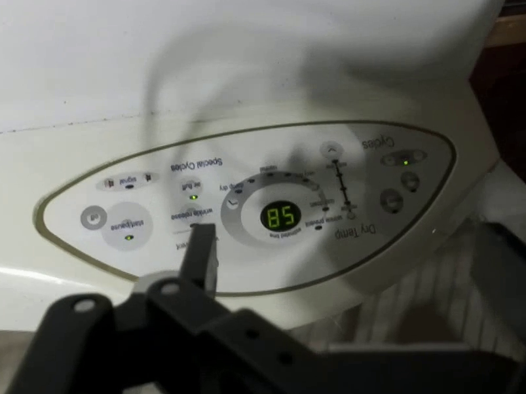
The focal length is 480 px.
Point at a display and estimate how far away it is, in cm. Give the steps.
Position in the image: (280, 216)
Endpoints: (261, 221), (300, 211)
Span in the image = sqrt((300 - 261)**2 + (221 - 211)**2) = 40 px
Physical span ~ 3.2 cm
Distance = focal length * physical span / span in the image = 480 * 3.2 / 40 = 38.4 cm
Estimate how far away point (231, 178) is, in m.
0.387
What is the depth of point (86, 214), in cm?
35.3
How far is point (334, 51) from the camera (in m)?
0.407
